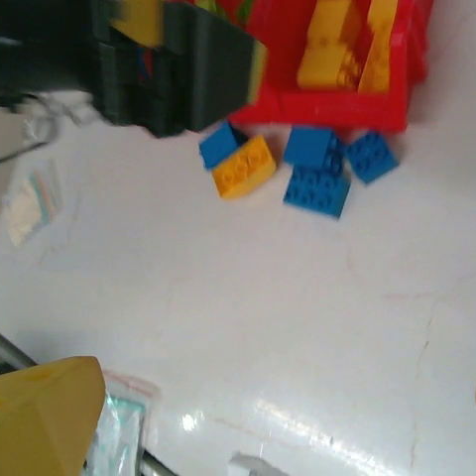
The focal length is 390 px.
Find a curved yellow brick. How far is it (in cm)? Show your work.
Location: (251, 166)
Edges: (218, 192), (269, 151)
Apparent size = sqrt((269 - 218)**2 + (192 - 151)**2) = 65 px
Real size ~ 6.3 cm
Depth = focal length * real size / apparent size = 390 * 6.3 / 65 = 37.8 cm
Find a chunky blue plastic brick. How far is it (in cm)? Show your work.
Location: (314, 190)
Edges: (290, 183), (345, 198)
Apparent size = sqrt((345 - 290)**2 + (198 - 183)**2) = 57 px
Real size ~ 5.0 cm
Depth = focal length * real size / apparent size = 390 * 5.0 / 57 = 34.2 cm
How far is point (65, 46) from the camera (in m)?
0.19
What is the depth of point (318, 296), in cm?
32.3
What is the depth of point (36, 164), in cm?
58.5
